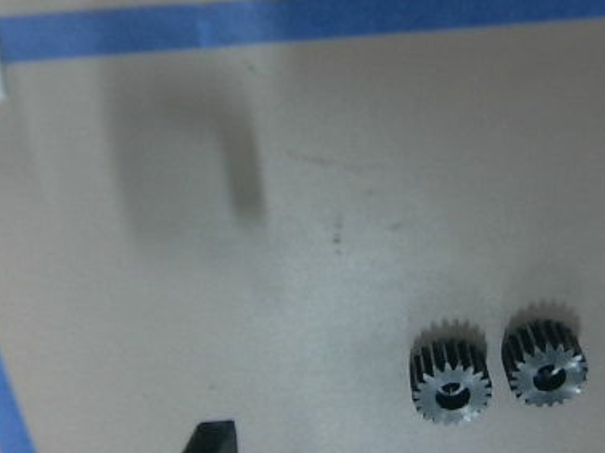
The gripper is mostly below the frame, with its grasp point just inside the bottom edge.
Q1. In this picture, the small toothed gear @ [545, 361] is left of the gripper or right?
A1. Right

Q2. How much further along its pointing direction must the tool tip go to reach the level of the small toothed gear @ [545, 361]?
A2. 3.6cm

